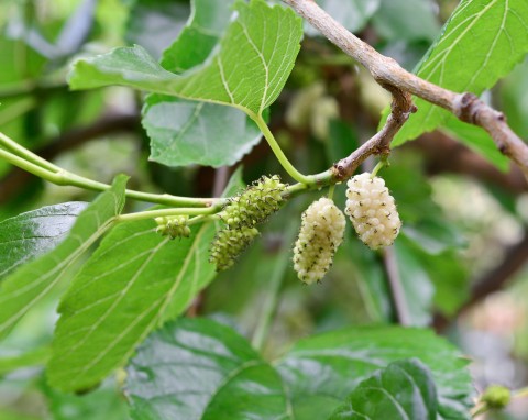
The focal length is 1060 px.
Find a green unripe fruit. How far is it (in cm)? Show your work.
Position in the image: (254, 203)
Edges: (226, 223), (284, 184)
Size in pixels = sqrt((284 - 226)^2 + (223 - 184)^2) = 70 px
Real size ≈ 1.7 cm
Distance from the camera = focal length * real size / size in pixels = 1060 * 1.7 / 70 = 25.7 cm
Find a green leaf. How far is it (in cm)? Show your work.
Position in the image: (124, 299)
Edges: (50, 383), (201, 224)
Size in pixels = sqrt((201 - 50)^2 + (383 - 224)^2) = 219 px
Real size ≈ 6.3 cm
Distance from the camera = focal length * real size / size in pixels = 1060 * 6.3 / 219 = 30.5 cm
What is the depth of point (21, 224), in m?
0.262
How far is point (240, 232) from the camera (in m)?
0.262
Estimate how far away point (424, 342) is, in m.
0.326
